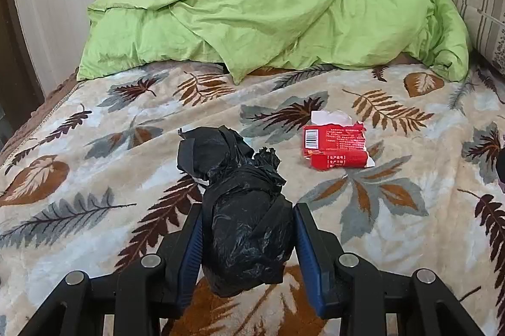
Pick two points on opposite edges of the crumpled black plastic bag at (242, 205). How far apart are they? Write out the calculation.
True size ≈ 3.6 cm
Edge pixels: (202, 215), (283, 195)
Apparent size = √((283 − 202)² + (215 − 195)²) = 83 px
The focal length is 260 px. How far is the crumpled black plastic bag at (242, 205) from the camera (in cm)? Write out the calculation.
Depth = focal length × true size ÷ apparent size = 260 × 3.6 ÷ 83 = 11.3 cm
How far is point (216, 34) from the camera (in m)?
0.505
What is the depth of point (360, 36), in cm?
55.0
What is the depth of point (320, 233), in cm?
9.5
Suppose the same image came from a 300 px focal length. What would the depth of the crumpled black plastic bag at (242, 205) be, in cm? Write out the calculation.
Depth = focal length × true size ÷ apparent size = 300 × 3.6 ÷ 83 = 13.0 cm
